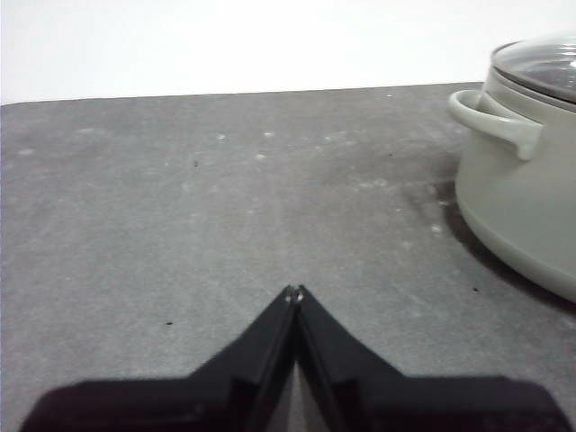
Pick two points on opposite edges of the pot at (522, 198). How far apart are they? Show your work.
Actual size ≈ 18.0 cm
Opposite edges: (512, 42), (512, 267)
Apparent size = 267 − 42 = 225 px
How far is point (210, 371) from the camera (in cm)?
8.1
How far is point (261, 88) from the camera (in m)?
0.732
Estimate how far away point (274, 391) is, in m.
0.092
